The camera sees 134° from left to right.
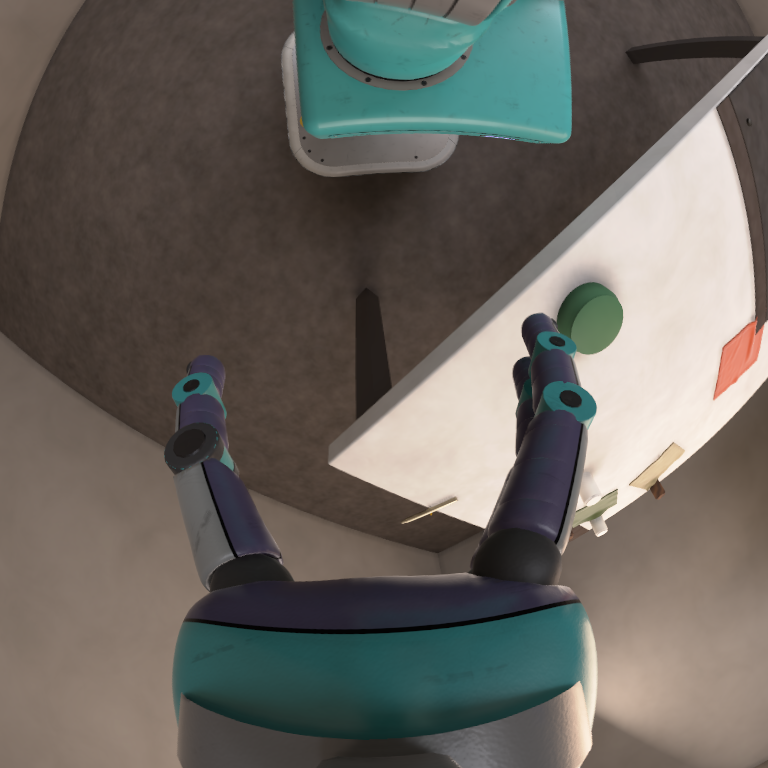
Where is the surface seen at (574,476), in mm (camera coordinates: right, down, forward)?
(37, 18, 55)

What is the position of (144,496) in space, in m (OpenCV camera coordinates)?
(-1.260, 0.592, 1.336)

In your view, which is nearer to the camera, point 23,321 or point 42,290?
point 42,290

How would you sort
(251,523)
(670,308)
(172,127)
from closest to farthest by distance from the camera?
(251,523), (670,308), (172,127)

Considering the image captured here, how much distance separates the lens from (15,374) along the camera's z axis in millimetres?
998

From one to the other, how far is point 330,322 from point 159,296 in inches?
28.70

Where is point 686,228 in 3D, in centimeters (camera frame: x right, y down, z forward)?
(49.8, -25.6, 33.2)

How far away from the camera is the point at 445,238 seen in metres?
1.061

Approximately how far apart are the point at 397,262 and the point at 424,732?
118.5cm

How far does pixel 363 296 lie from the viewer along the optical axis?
1.122 m

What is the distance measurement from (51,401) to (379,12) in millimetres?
2136

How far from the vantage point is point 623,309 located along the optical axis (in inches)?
16.81

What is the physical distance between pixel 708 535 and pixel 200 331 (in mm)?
2871

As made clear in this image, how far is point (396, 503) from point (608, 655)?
1.778 meters

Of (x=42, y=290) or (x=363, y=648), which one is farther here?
(x=42, y=290)

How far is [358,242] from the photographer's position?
3.455 feet

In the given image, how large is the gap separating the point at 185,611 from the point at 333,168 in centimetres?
186.8

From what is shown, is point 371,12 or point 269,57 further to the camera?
point 269,57

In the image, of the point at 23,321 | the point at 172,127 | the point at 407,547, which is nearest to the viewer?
the point at 172,127

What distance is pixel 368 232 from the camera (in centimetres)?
103.4

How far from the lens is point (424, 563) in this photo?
248.9 centimetres

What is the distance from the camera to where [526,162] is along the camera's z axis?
0.885 metres

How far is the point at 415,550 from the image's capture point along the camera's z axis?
253.2cm
